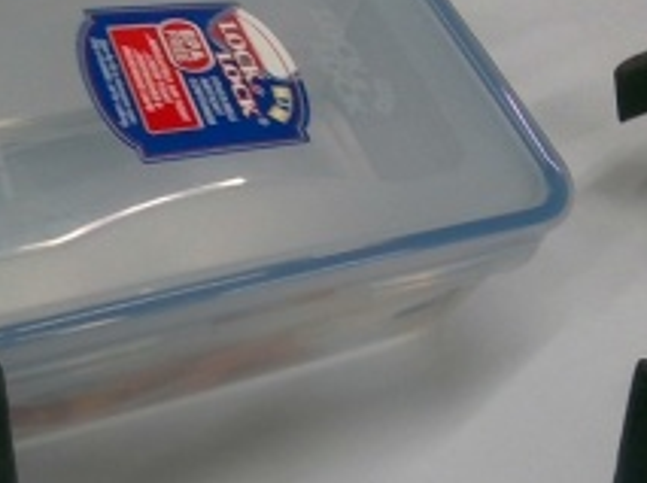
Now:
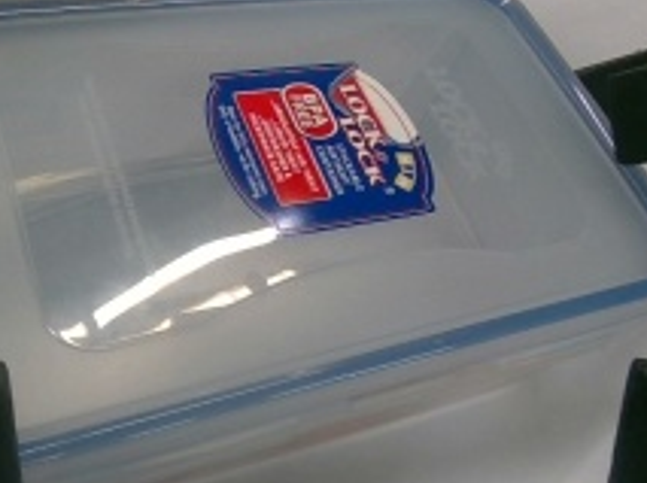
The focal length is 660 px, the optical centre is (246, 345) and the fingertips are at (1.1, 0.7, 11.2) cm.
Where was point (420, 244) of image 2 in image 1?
[294, 173]
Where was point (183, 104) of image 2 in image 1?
[55, 38]
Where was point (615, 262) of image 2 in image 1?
[492, 194]
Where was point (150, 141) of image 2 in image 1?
[19, 77]
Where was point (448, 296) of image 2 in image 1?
[325, 225]
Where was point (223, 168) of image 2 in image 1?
[92, 98]
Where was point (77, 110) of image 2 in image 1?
out of view
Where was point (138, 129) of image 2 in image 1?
[6, 63]
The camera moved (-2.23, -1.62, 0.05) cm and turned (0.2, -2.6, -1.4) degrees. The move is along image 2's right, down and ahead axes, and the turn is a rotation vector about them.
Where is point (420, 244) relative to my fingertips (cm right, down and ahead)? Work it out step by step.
In image 1: (294, 173)
Lens distortion: small
Corrected for the turn = (294, 173) rotated by (-0.2, 2.6, 1.4) degrees = (328, 176)
Parallax in x = 328 - 420 = -92 px
Pixels from centre = 328 - 246 = 82 px
Depth = (focal length × move right - pixels from centre × move ahead) / parallax = (660 × (-2.23) - 82 × 0.05) / (-92) = (-1471.8 - 4.1) / (-92) = -1475.9 / (-92) = 16.0 cm
Right of the camera = (x - centre x) × depth / focal length = (420 - 246) × 16.0 / 660 = 4.2 cm
Down from the camera = (y - centre y) × depth / focal length = (244 - 345) × 16.0 / 660 = -2.4 cm
Offset = (right, down, depth) - fingertips = (4.2, -2.4, 16.0) - (1.1, 0.7, 11.2) = (3.1, -3.1, 4.8) cm
Would closing now pinch that exact spot? no
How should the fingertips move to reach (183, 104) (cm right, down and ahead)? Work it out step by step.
In image 1: (55, 38)
Lens distortion: small
Corrected for the turn = (55, 38) rotated by (-0.2, 2.6, 1.4) degrees = (95, 40)
Parallax in x = 95 - 183 = -88 px
Pixels from centre = 95 - 246 = -151 px
Depth = (focal length × move right - pixels from centre × move ahead) / parallax = (660 × (-2.23) - (-151) × 0.05) / (-88) = (-1471.8 - (-7.55)) / (-88) = -1464.25 / (-88) = 16.6 cm
Right of the camera = (x - centre x) × depth / focal length = (183 - 246) × 16.6 / 660 = -1.6 cm
Down from the camera = (y - centre y) × depth / focal length = (104 - 345) × 16.6 / 660 = -6.1 cm
Offset = (right, down, depth) - fingertips = (-1.6, -6.1, 16.6) - (1.1, 0.7, 11.2) = (-2.7, -6.8, 5.4) cm
Would closing now pinch that exact spot? no
